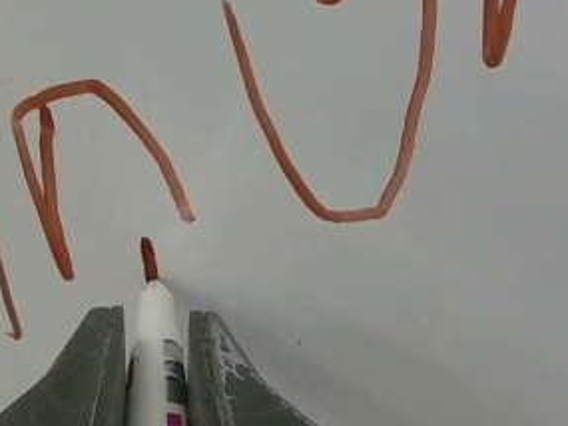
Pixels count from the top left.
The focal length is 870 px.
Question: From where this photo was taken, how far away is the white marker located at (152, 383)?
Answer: 0.12 m.

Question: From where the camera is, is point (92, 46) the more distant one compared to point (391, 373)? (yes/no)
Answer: No.

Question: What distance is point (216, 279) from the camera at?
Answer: 0.19 m.

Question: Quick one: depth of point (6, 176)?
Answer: 0.18 m.

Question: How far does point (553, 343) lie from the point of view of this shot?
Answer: 0.19 m.

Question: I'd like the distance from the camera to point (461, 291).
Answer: 0.19 m.

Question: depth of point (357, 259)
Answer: 0.18 m.

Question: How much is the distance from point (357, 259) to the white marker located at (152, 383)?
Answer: 0.07 m.

